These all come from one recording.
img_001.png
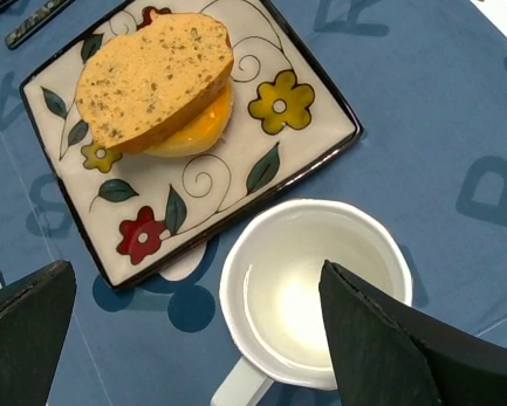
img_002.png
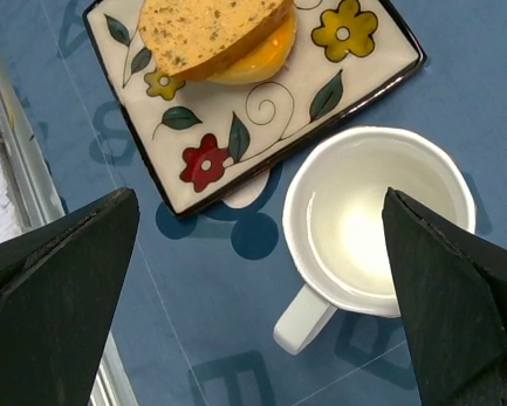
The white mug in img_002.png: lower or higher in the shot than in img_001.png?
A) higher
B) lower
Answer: A
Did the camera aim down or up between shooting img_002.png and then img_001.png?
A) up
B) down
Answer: A
